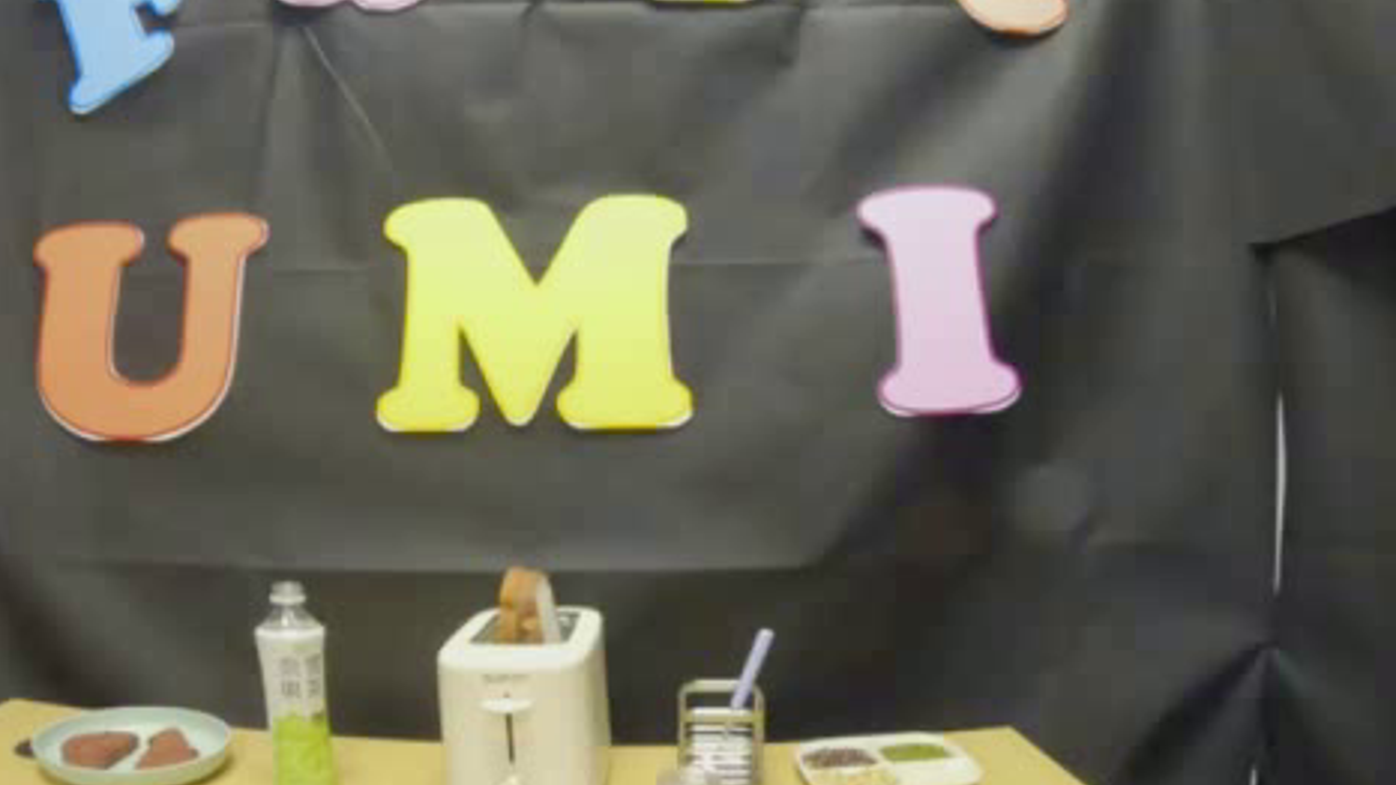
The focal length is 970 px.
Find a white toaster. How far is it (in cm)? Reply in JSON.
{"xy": [528, 744], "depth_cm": 73.0}
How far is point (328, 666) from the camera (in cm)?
100.4
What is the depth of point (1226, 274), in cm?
105.4
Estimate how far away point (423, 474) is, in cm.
103.1
